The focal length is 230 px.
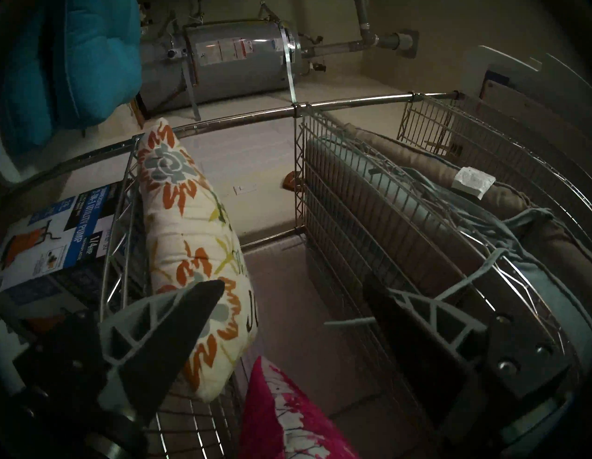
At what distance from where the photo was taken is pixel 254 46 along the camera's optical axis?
5.360ft

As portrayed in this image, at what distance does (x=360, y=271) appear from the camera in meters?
0.507

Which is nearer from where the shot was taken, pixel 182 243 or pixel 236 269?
pixel 182 243

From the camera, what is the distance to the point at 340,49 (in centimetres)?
200.4

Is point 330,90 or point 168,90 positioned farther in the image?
point 330,90

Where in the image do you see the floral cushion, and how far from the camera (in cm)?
(188, 224), 23.1 cm

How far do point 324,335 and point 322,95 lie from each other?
209.2 centimetres

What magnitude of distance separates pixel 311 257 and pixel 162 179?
2.011ft

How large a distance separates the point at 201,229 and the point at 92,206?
10.60 inches

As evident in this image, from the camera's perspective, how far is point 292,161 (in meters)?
1.295

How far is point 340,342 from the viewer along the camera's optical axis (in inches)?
27.50

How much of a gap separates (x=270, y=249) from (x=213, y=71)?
1610 mm

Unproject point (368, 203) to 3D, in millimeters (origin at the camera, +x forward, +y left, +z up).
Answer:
(409, -132, 48)

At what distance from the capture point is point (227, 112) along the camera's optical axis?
1.800m

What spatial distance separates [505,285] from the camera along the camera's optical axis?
0.209 m

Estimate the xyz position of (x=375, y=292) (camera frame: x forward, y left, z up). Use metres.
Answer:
(0.096, -0.034, -0.027)

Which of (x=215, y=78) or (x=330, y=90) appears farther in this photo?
(x=330, y=90)

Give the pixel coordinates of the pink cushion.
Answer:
(281, 401)

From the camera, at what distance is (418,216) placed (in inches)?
12.07
